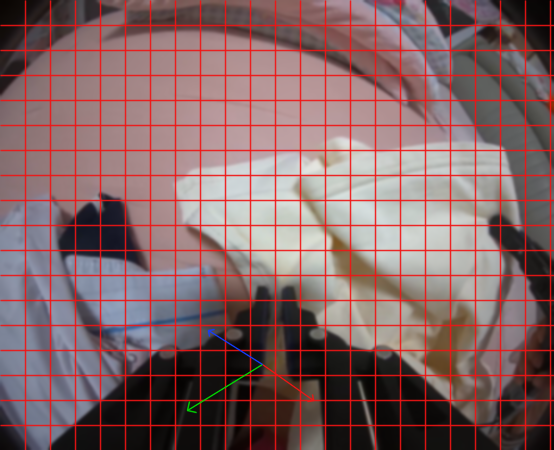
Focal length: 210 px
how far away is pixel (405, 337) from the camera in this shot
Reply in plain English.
I'd estimate 6.4 inches.
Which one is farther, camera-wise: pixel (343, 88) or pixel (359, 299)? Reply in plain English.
Pixel (343, 88).
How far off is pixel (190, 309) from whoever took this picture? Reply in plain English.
Its depth is about 4.9 inches.
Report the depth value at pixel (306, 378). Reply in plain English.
Roughly 2.6 inches.
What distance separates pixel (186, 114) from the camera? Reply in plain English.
The depth is 7.9 inches.
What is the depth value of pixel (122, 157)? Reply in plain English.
That's 6.4 inches.
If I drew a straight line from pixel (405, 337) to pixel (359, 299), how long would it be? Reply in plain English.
Around 3.2 inches.
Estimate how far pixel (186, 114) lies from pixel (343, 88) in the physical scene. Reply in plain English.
About 11.9 inches apart.
